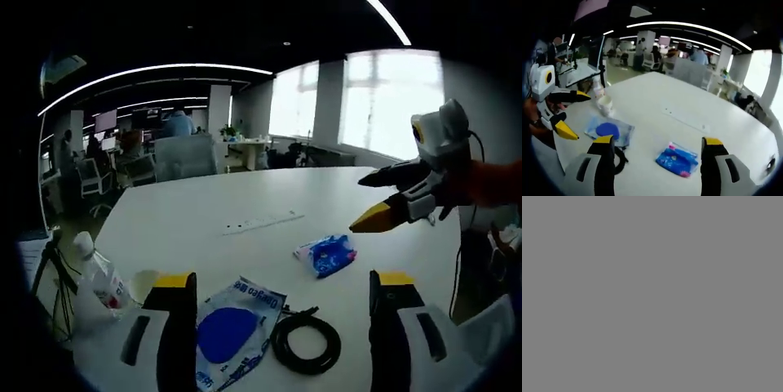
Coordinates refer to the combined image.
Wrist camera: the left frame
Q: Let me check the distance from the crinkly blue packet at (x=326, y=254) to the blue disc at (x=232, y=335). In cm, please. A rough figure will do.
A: Roughly 27 cm in a straight line.
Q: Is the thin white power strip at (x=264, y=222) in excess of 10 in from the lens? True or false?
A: true
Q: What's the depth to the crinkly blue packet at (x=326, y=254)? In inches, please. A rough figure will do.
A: The depth is 15 in.
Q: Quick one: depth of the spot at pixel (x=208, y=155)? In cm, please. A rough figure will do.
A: Roughly 114 cm from the viewpoint.
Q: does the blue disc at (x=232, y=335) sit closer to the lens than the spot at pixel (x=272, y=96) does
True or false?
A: true
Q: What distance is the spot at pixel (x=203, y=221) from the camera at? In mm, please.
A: It's roughly 500 mm from the lens.
